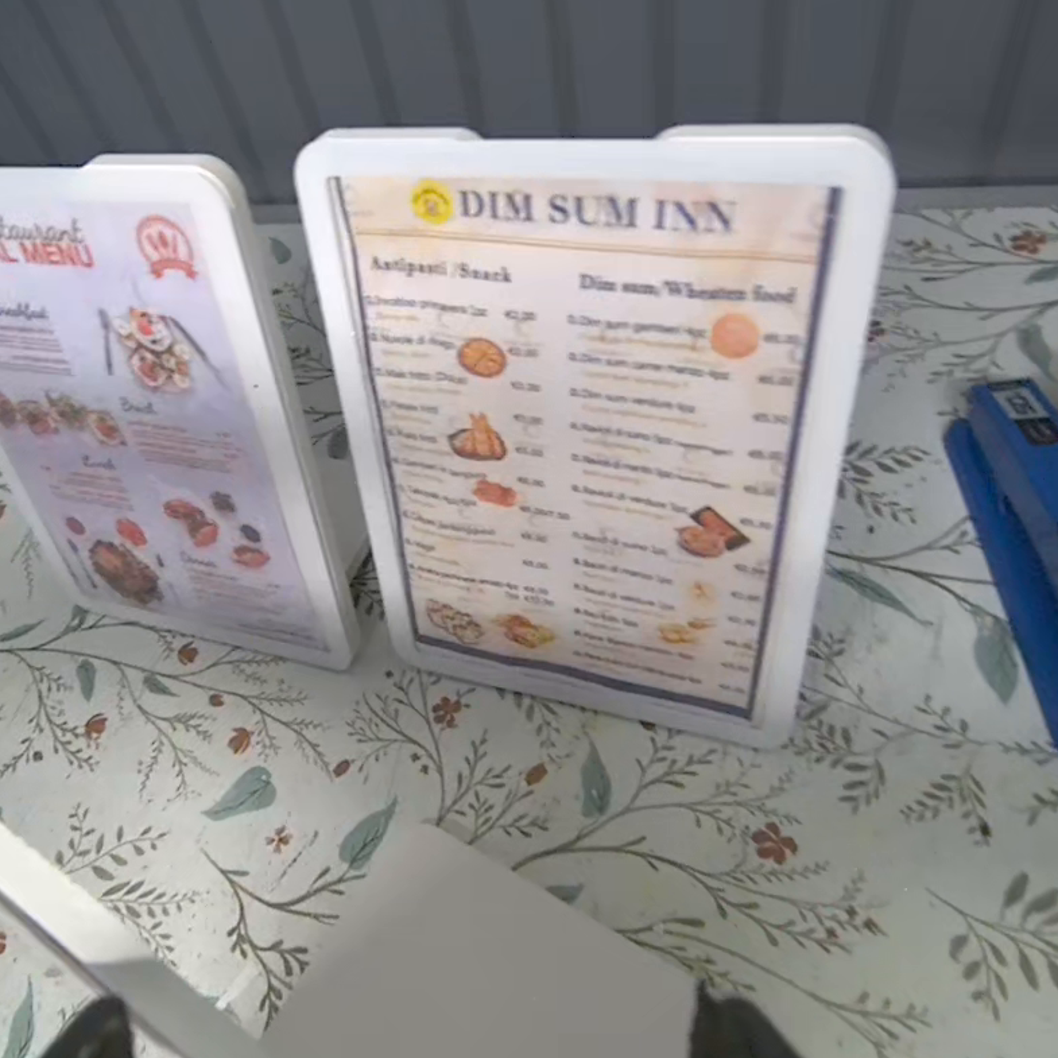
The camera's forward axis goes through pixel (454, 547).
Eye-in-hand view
Estimate the camera-relative 3D coordinates of the DIM SUM INN menu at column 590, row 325. Units: inches. Axes: x right, y down, z forward. Answer: (1.9, -2.3, 11.0)
